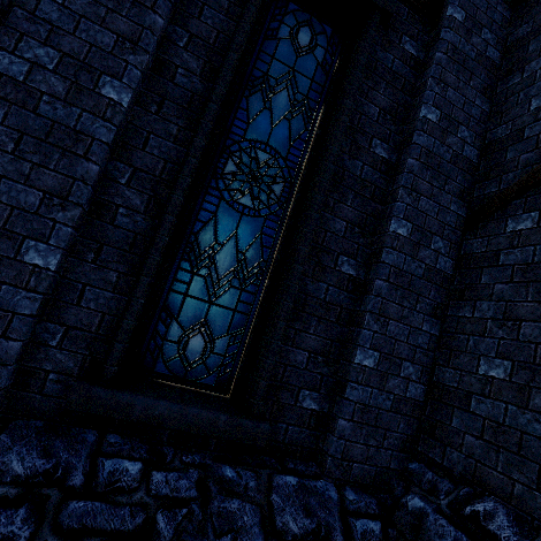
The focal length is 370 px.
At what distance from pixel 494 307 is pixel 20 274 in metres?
4.27

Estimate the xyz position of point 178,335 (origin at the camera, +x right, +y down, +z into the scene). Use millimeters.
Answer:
(-901, 653, 3801)

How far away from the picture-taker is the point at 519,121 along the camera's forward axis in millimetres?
4166

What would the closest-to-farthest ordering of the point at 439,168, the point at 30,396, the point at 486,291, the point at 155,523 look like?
the point at 155,523
the point at 30,396
the point at 486,291
the point at 439,168

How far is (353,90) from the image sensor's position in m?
4.14

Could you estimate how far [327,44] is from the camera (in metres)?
4.55

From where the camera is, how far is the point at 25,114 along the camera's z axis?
3.01m

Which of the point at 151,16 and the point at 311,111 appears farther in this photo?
the point at 311,111

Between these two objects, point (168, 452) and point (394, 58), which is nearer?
point (168, 452)

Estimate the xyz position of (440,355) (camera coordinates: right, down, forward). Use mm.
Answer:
(1978, 978, 4119)

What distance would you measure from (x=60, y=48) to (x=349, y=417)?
13.6 ft

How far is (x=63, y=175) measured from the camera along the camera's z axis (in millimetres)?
3061

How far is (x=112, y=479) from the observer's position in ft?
9.66

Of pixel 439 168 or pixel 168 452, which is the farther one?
pixel 439 168

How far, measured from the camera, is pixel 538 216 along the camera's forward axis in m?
3.52

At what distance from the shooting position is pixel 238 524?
3.08 meters

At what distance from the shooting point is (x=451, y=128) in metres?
4.34

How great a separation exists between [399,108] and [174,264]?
3.31 metres

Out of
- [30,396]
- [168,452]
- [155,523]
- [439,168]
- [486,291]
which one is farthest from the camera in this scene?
[439,168]

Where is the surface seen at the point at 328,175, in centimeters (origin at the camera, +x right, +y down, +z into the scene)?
(65, -104, 396)

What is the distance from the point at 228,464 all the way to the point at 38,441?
5.16ft

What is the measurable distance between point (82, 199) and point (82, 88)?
92 cm

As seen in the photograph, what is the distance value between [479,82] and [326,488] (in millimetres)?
5103
